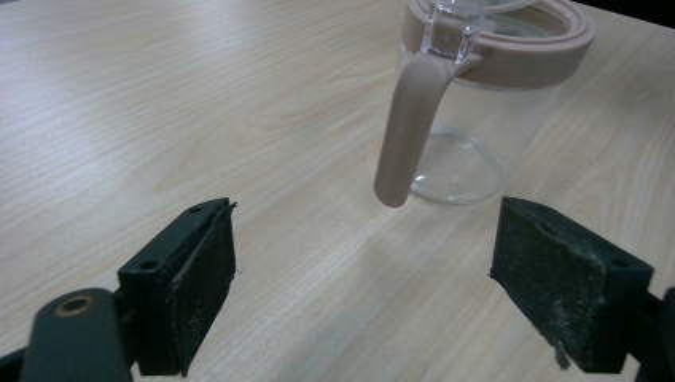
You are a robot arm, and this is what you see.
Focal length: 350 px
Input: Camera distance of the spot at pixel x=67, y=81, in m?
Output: 0.264 meters.
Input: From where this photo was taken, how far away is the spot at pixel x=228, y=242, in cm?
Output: 9.3 centimeters.
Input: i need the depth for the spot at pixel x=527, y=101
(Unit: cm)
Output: 15.0 centimeters.
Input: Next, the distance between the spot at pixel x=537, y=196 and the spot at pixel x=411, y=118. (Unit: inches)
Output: 4.7 inches.
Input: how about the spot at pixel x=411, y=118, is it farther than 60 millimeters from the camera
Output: Yes.
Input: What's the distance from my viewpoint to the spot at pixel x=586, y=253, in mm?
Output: 66 millimeters.
